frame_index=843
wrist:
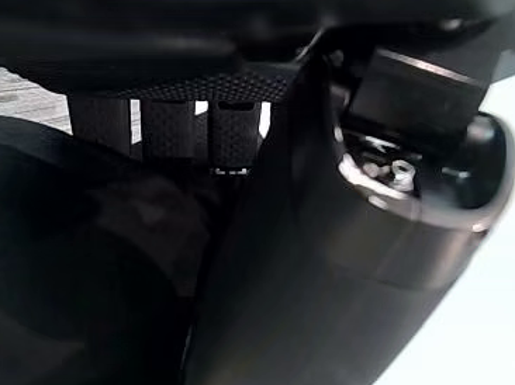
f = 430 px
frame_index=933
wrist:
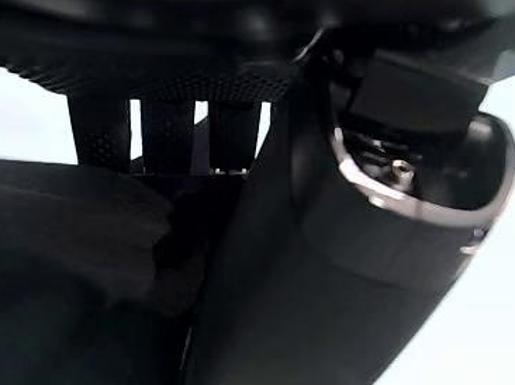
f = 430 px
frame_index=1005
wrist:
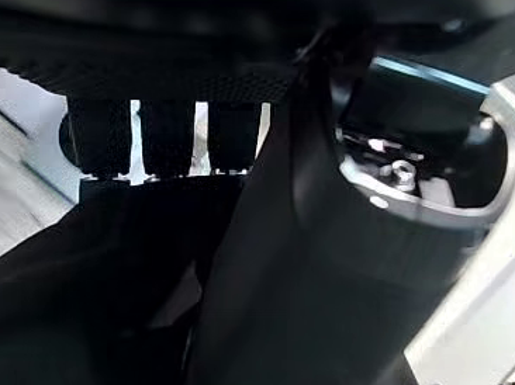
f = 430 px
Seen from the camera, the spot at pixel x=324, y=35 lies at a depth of 7.0 centimetres.
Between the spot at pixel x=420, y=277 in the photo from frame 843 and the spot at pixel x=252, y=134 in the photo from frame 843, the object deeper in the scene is the spot at pixel x=252, y=134 in the photo from frame 843.
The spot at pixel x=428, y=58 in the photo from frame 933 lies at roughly 6.4 centimetres from the camera.
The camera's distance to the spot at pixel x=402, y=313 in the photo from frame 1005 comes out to 7.2 centimetres.
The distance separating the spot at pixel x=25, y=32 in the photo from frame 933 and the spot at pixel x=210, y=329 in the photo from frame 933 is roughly 6.9 centimetres.
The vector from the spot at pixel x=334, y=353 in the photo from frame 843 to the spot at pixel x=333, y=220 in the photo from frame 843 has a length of 2.9 centimetres.
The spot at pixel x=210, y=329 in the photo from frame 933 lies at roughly 9.4 centimetres from the camera.
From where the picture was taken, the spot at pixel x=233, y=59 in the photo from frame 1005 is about 7.5 centimetres away.
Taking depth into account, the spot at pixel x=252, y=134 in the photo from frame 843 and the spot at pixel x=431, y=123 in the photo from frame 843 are 6.4 centimetres apart.
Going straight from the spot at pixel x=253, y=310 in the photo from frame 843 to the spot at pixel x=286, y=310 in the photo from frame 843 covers 0.7 centimetres.
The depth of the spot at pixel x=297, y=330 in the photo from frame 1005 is 7.7 centimetres.
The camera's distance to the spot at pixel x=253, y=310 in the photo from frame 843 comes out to 8.2 centimetres.
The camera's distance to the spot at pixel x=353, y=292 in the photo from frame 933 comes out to 7.4 centimetres.
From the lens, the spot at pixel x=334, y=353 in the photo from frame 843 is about 8.0 centimetres away.
